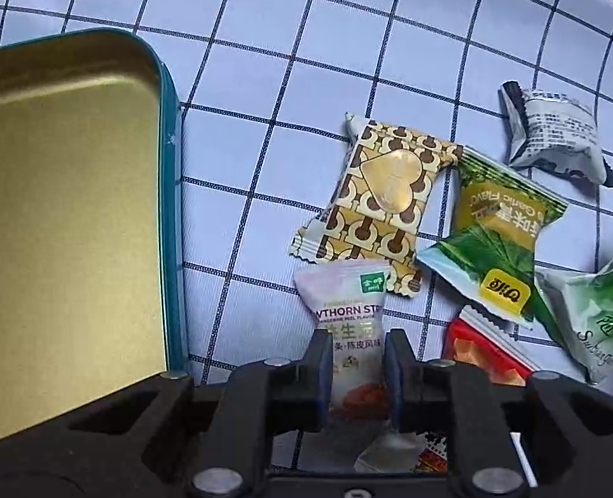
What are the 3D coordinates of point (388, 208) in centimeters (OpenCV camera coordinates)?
(3.2, -1.6, 18.2)

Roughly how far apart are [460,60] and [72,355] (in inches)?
9.03

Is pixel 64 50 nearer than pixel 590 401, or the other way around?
pixel 590 401

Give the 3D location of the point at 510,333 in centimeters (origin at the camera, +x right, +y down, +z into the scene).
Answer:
(8.8, 3.8, 19.1)

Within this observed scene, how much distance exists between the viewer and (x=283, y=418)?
4.07 inches

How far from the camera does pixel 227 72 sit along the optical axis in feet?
0.70

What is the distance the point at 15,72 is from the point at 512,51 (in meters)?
0.26

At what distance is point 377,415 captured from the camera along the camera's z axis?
0.15 meters

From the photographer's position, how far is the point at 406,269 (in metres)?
0.18

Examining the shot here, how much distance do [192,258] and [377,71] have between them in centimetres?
12.3

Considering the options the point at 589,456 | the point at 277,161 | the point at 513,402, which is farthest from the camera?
the point at 277,161

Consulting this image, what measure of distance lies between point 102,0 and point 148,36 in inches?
1.42

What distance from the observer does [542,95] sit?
0.20 m

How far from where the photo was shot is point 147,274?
0.627 ft

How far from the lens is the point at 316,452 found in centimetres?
17.6

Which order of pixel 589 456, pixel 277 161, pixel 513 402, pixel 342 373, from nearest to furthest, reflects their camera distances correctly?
pixel 589 456, pixel 513 402, pixel 342 373, pixel 277 161

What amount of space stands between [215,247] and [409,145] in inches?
3.57

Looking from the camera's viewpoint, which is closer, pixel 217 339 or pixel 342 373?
pixel 342 373

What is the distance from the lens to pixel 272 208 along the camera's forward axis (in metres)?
0.20

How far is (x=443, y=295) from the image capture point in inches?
7.63

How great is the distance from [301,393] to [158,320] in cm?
10.2

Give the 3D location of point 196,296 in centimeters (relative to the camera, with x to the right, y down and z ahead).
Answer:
(-4.5, 2.0, 19.0)
